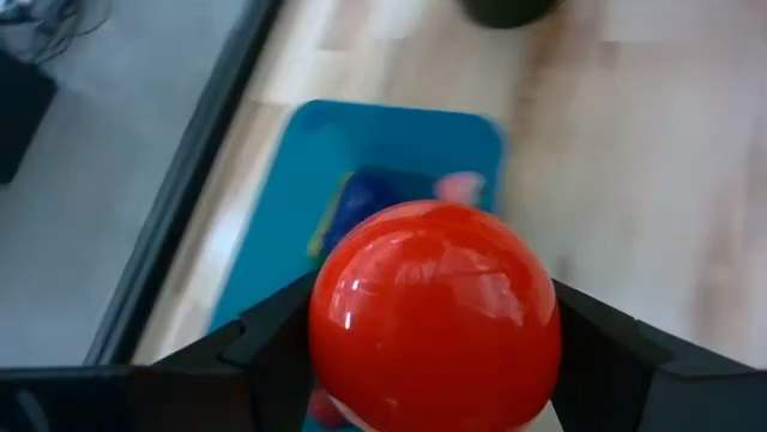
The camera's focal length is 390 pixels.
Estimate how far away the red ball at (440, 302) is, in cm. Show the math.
Physical size ≈ 5.3 cm
Opposite edges: (309, 302), (556, 302)
Size in the image = 556 - 309 = 247 px
Depth = focal length × physical size / size in the image = 390 × 5.3 / 247 = 8.4 cm
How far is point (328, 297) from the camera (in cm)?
8.6
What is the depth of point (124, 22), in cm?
200.6
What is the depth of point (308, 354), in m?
0.087
